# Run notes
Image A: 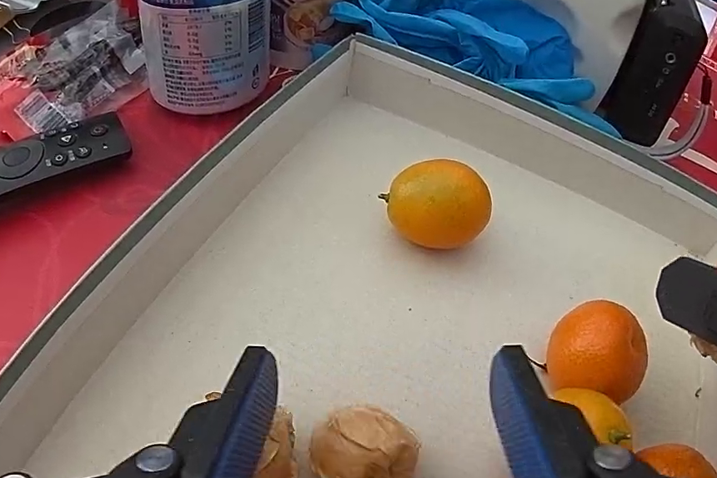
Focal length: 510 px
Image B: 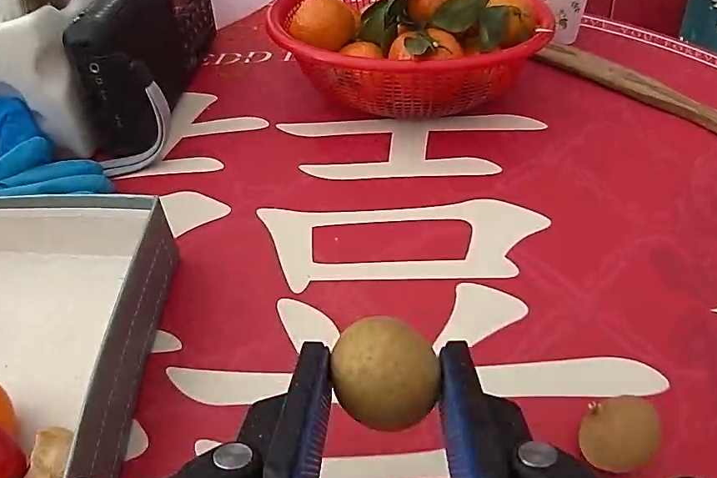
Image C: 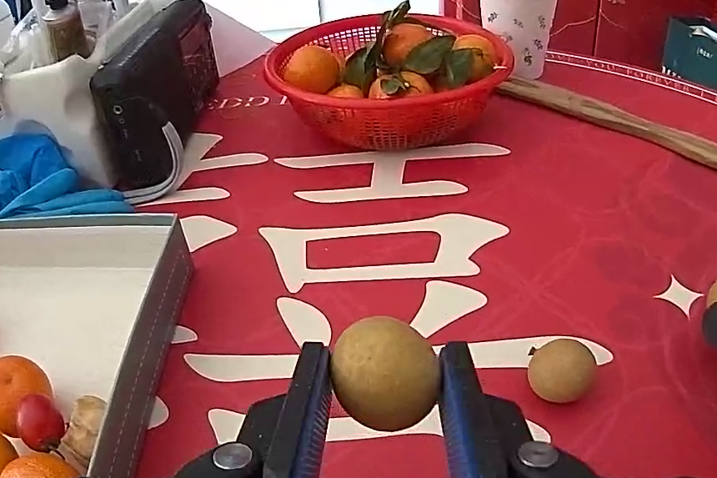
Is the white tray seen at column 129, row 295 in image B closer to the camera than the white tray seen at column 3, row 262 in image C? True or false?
True

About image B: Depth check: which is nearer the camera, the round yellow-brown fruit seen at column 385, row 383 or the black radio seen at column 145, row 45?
The round yellow-brown fruit

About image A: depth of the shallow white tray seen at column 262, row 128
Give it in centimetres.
About 18.8 cm

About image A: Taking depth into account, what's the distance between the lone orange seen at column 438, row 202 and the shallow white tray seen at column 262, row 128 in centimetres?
About 7.2 cm

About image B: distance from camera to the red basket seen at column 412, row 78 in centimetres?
About 23.9 cm

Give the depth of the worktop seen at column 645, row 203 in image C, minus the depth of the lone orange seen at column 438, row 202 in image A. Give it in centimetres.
10.3 cm

